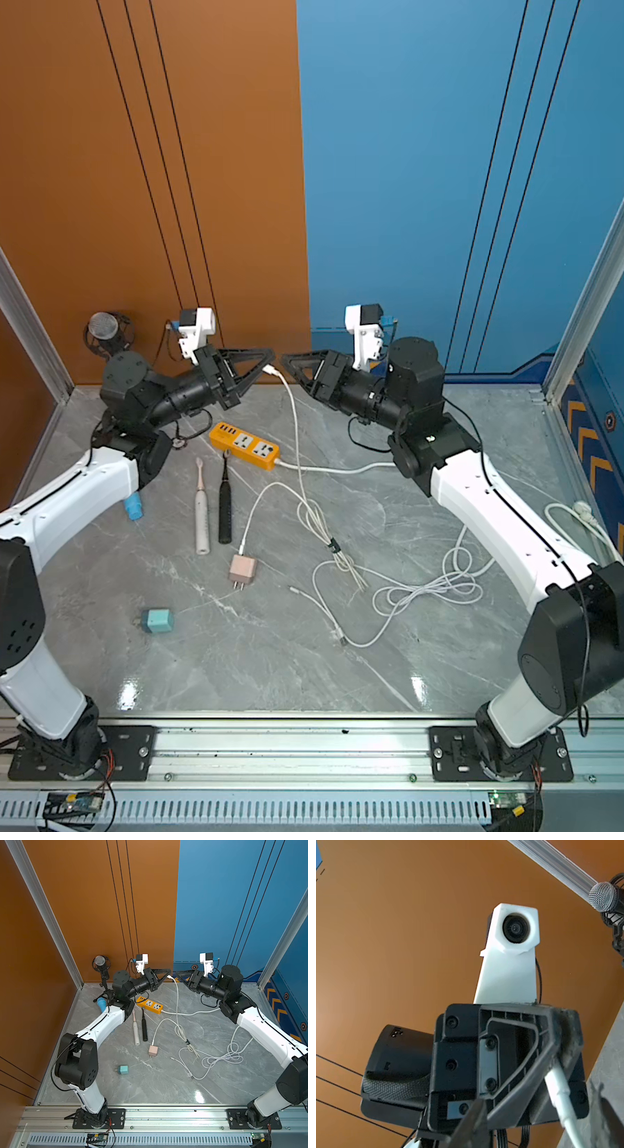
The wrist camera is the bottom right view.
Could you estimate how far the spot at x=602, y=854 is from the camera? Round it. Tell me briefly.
22 inches from the camera.
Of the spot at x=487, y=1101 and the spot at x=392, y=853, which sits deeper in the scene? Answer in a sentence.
The more distant is the spot at x=392, y=853.
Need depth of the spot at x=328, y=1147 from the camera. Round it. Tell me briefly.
Close to 29 inches.
